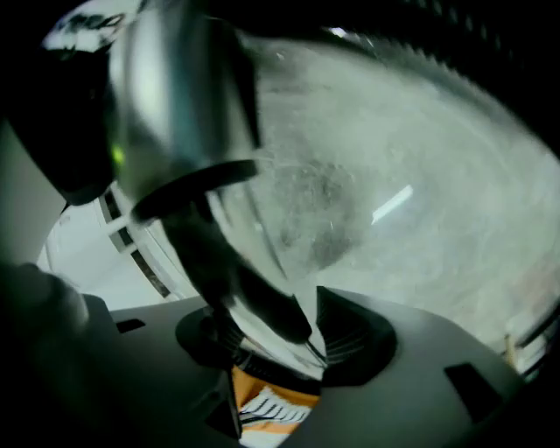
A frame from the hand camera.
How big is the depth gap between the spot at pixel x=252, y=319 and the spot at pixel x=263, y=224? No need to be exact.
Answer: Estimated 12 centimetres.
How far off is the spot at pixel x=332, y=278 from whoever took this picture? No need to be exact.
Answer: I'd estimate 11 centimetres.
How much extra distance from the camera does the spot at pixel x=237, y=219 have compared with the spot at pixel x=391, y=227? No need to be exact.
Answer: Around 5 centimetres deeper.
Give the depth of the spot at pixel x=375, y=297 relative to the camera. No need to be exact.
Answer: Looks like 10 centimetres.
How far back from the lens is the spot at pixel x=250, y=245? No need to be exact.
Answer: Looks like 13 centimetres.
